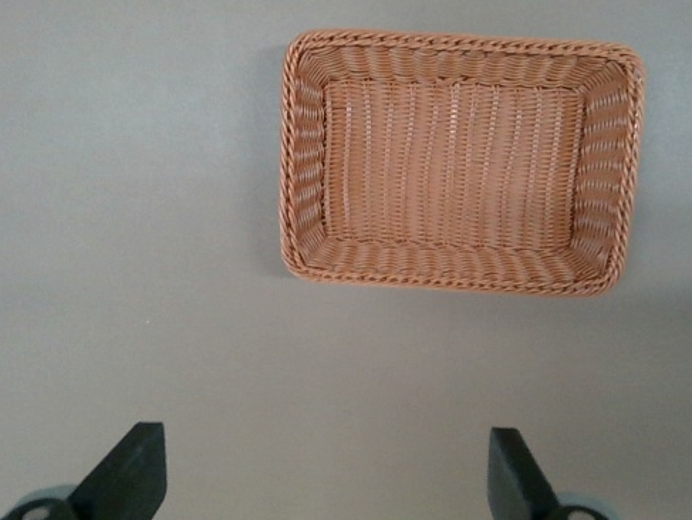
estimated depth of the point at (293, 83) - 52.7 cm.
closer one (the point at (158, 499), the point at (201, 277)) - The point at (158, 499).
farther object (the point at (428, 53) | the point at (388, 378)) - The point at (388, 378).
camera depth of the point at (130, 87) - 59.8 cm.
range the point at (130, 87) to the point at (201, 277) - 22.2 cm.
